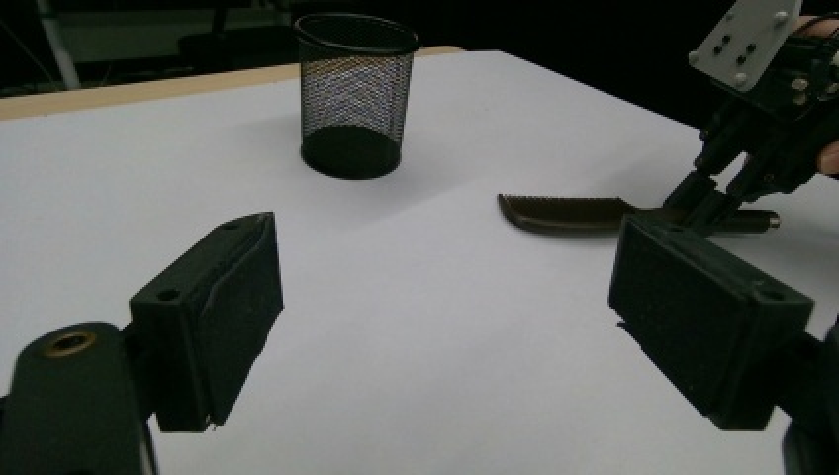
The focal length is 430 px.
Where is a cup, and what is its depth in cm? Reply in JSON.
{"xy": [357, 48], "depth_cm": 26.9}
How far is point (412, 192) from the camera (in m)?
0.330
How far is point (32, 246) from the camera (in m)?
0.232
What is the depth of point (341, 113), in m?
0.300
